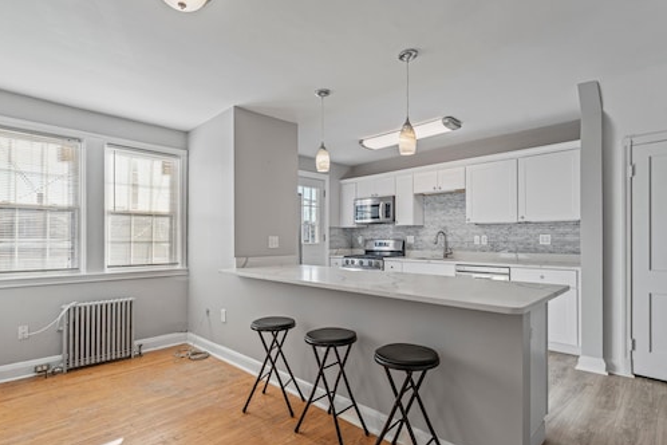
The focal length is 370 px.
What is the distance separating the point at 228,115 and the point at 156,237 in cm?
165

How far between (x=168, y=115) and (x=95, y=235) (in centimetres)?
144

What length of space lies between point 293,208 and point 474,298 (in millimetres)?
2540

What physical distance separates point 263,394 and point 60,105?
3.31m

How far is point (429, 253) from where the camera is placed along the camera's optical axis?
225 inches

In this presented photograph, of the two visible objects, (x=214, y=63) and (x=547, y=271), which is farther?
(x=547, y=271)

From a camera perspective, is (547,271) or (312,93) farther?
(547,271)

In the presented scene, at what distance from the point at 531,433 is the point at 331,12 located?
2.59m

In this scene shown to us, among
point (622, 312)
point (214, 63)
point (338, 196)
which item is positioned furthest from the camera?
point (338, 196)

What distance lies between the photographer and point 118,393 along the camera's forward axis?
112 inches

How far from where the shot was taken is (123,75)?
9.54 ft

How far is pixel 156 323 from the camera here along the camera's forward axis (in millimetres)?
4011

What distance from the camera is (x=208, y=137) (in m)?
4.02

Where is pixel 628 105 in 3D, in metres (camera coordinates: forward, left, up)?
(3.34, -2.51, 0.99)

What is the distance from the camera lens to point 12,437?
2.16 meters

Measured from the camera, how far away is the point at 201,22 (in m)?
2.25

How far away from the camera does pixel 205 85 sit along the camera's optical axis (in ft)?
10.2

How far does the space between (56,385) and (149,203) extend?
199cm

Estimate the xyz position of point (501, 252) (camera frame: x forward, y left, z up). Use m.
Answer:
(5.00, -2.22, -0.42)

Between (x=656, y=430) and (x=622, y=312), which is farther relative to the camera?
(x=622, y=312)

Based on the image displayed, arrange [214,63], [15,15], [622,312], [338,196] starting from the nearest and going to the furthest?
1. [15,15]
2. [214,63]
3. [622,312]
4. [338,196]

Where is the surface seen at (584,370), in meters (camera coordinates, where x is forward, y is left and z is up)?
(3.43, -2.29, -1.37)

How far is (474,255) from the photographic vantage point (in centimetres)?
524
